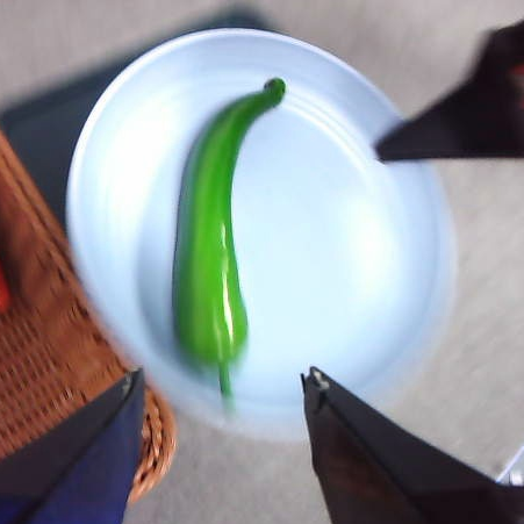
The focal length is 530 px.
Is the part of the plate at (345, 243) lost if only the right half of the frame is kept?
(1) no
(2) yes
1
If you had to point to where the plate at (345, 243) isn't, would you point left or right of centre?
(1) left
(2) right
1
